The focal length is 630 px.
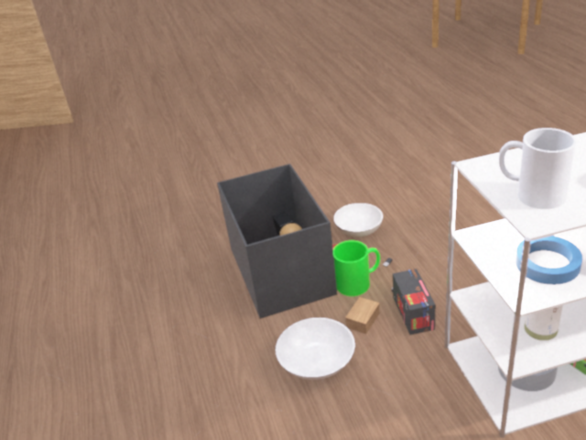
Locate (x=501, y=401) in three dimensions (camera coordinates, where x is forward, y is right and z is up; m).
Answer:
(1.228, 0.413, -0.359)

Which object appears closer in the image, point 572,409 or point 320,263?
point 572,409

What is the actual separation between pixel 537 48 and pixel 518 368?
1.996m

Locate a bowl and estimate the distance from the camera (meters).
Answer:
[358,219], 1.784 meters

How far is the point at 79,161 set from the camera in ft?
7.476

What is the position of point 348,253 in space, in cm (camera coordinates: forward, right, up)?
(156.1, 13.9, -8.4)

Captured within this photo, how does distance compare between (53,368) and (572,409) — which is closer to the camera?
(572,409)

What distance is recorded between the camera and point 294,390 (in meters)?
1.318

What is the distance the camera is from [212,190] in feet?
6.617

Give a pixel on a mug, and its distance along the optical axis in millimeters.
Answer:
(542, 167), 920 millimeters

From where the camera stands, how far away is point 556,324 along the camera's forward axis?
1.123m

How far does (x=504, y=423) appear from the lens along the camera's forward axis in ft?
3.749

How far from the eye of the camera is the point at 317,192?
193.5 centimetres

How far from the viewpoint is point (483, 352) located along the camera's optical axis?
133.4 cm

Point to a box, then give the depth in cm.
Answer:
[414,302], 138.0 cm

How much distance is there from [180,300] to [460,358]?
70.2 cm

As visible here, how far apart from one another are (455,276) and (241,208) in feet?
1.919

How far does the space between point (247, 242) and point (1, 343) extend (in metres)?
0.658

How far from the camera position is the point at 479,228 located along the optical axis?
1188 millimetres
